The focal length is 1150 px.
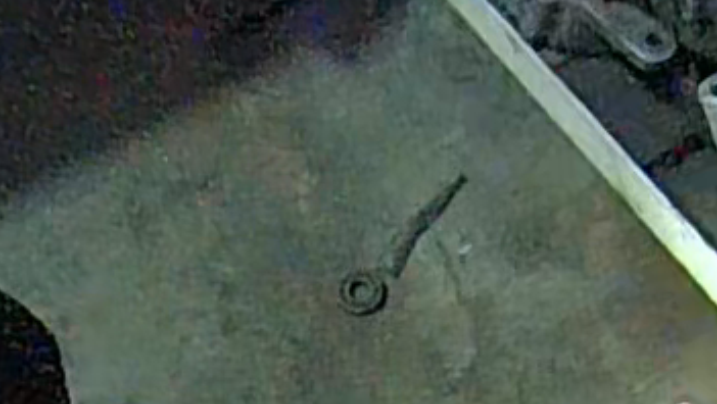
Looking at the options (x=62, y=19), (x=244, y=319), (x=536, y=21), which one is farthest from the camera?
(x=62, y=19)

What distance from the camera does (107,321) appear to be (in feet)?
2.611

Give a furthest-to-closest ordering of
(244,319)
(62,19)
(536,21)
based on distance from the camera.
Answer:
(62,19)
(244,319)
(536,21)

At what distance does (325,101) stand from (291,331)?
19.9 centimetres

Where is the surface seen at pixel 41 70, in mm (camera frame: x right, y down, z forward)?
(-236, -98, 872)

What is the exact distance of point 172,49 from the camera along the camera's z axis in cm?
90.8

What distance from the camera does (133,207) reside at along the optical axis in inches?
33.41

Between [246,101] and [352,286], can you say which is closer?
[352,286]

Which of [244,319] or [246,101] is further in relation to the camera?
[246,101]

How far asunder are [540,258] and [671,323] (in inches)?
4.05

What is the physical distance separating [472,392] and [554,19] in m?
0.256

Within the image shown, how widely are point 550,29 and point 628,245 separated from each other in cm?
18.8

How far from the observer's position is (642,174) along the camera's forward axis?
2.317 feet

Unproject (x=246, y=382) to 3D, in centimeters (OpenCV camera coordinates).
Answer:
(-7.6, 12.3, 77.9)

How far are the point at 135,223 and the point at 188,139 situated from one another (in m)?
0.081

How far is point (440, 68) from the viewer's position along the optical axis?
90.7 cm

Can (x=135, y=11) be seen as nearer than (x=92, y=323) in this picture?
No

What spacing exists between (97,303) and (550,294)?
318mm

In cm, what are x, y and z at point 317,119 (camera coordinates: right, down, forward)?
(-3.1, -6.4, 89.3)

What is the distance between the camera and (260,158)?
0.874 m

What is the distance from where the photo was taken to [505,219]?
2.747 ft

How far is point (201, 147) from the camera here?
879 millimetres

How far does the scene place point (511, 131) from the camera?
869 mm
